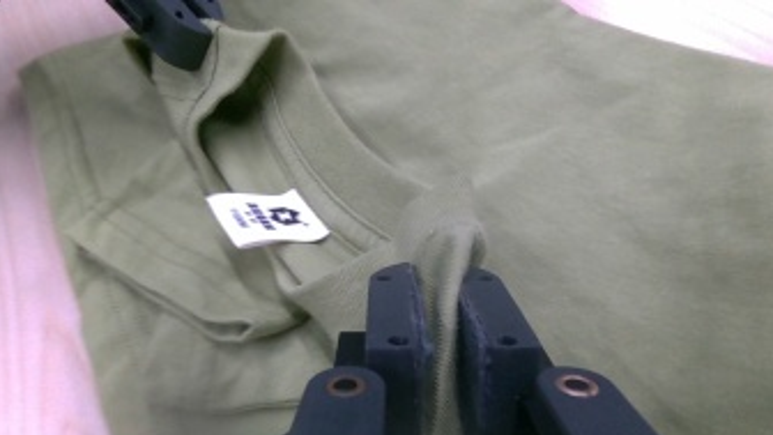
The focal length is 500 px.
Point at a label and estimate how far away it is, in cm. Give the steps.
Location: (270, 219)
Opposite edges: (220, 221), (317, 215)
Span in the image = √((317 - 220)² + (221 - 215)²) = 97 px
True span ≈ 3.2 cm
Depth = focal length × true span / span in the image = 500 × 3.2 / 97 = 16.5 cm
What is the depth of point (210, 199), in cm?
17.1
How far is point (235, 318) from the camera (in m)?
0.15
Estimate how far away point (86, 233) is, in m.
0.18
